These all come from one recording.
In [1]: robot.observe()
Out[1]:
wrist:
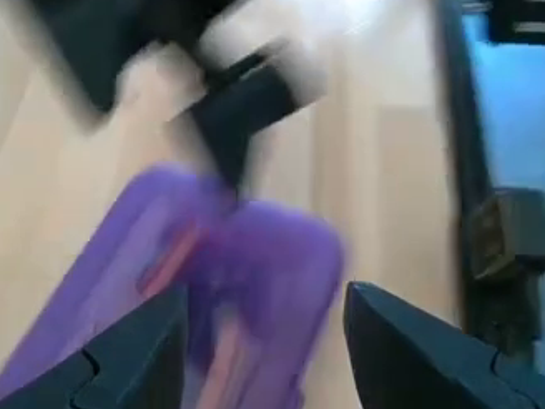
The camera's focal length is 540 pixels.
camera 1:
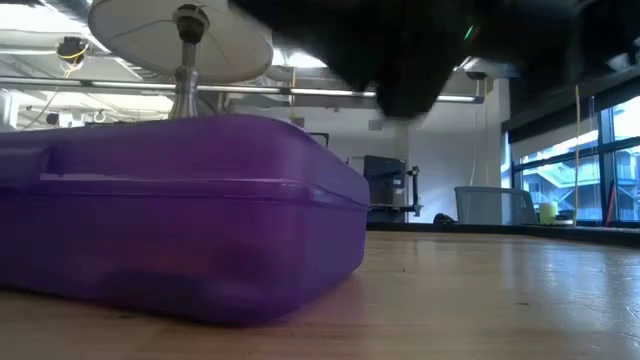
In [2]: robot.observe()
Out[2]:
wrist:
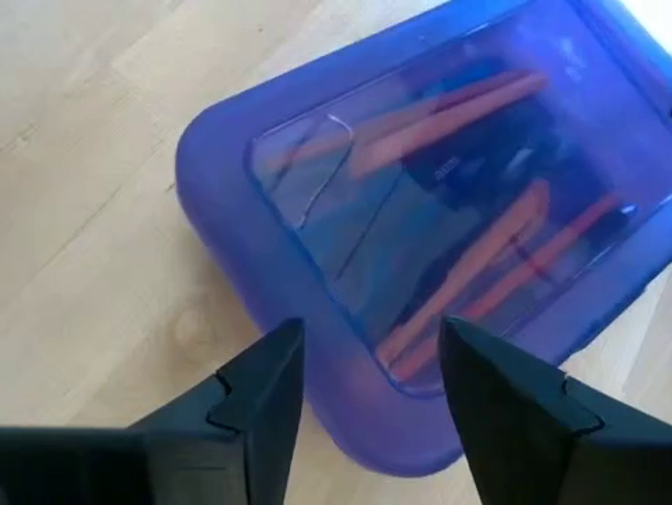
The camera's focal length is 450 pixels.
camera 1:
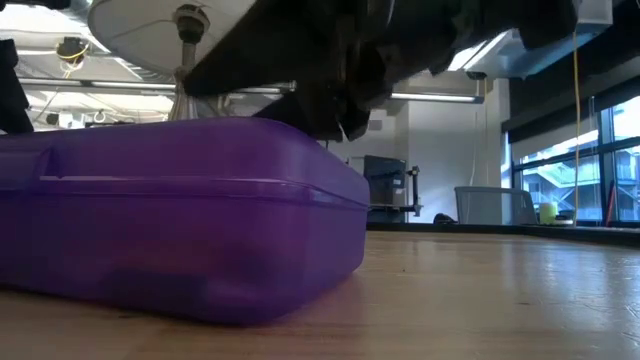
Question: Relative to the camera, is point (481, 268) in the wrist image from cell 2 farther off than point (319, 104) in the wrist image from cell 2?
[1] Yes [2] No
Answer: [1]

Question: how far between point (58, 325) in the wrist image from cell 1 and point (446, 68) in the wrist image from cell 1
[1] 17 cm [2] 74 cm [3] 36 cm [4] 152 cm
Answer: [3]

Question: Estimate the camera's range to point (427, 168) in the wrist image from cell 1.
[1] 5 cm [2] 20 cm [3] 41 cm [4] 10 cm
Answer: [3]

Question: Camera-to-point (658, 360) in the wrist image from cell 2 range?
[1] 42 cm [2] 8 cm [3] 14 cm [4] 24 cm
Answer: [4]

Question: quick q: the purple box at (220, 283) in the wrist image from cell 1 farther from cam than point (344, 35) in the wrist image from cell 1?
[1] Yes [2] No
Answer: [2]

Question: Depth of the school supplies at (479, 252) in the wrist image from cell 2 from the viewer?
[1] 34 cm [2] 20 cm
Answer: [2]

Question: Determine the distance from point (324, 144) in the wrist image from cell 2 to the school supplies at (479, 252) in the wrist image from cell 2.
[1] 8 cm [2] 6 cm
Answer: [1]

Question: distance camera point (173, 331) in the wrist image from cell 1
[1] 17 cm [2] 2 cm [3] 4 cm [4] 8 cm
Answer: [4]

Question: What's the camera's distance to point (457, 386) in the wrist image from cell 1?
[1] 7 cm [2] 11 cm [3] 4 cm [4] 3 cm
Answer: [1]

